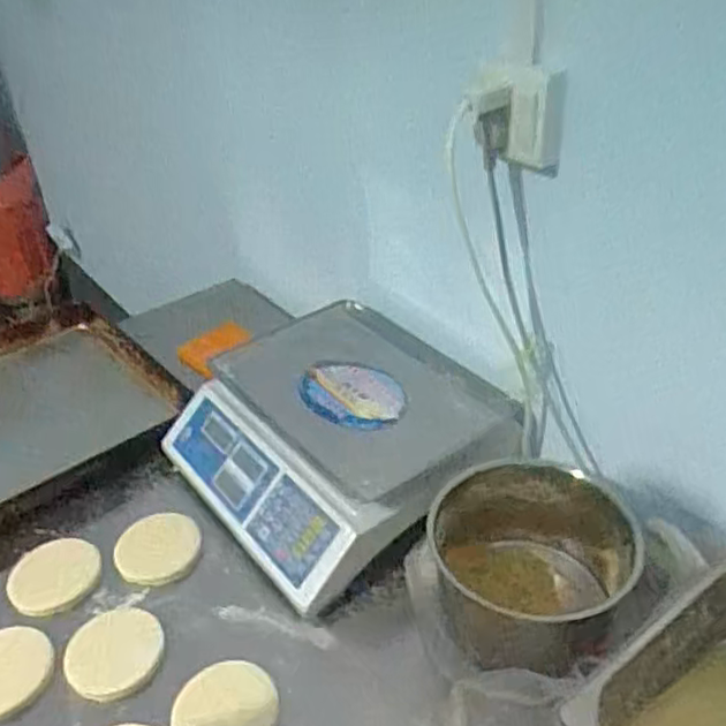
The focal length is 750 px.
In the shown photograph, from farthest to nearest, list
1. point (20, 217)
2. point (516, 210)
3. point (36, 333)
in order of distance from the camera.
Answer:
point (20, 217) → point (36, 333) → point (516, 210)

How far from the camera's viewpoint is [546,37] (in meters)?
0.54

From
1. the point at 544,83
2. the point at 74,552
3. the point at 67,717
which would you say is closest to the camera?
the point at 544,83

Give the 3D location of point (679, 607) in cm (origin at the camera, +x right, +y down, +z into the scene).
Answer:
(27.0, 20.9, 63.6)

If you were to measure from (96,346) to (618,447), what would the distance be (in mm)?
822

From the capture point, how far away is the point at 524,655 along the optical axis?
696 millimetres

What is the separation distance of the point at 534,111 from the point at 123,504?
67.7cm

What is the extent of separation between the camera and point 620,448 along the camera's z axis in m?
0.83

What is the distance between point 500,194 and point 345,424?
1.034 ft

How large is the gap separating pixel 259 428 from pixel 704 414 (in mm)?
496

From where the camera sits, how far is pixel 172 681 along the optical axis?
72.6 cm

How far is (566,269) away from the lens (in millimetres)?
853

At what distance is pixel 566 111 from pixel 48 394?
90.1 cm

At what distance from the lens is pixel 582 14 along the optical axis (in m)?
0.53

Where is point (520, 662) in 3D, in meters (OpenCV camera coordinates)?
(0.146, 0.277, 0.695)

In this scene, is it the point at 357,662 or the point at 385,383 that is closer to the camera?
the point at 357,662

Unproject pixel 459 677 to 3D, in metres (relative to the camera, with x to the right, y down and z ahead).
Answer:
(0.090, 0.293, 0.701)

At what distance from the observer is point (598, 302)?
858 millimetres

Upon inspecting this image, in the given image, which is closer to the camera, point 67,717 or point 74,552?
point 67,717

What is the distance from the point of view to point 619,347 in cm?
84.5

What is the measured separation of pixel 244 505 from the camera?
34.04 inches

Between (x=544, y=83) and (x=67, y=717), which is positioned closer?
(x=544, y=83)

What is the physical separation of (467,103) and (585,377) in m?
0.34
